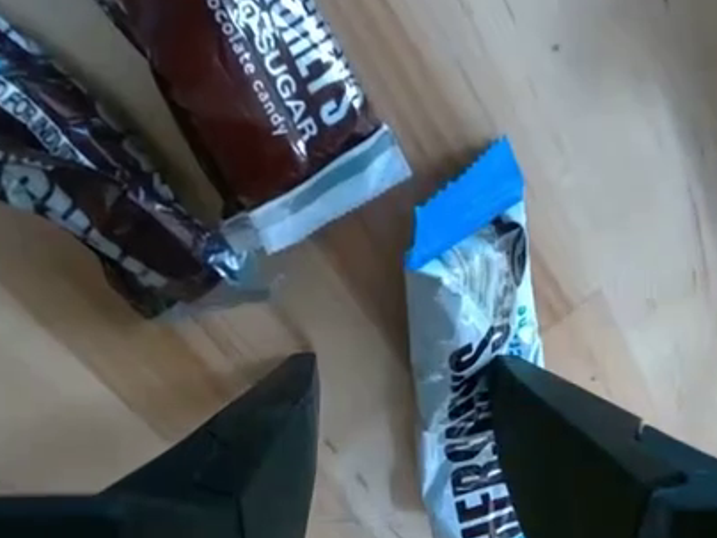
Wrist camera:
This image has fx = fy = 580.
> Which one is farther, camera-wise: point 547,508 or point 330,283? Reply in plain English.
Out of point 547,508 and point 330,283, the one further from the camera is point 330,283.
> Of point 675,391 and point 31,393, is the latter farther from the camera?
no
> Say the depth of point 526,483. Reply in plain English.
The range from the camera to point 526,483 is 88mm.
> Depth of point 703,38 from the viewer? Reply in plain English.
Measured from the camera, point 703,38 is 111mm away.
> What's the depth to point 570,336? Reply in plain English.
Looking through the camera, point 570,336 is about 125mm away.
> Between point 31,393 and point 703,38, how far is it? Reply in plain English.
As the crow flies, point 703,38 to point 31,393 is 140mm.
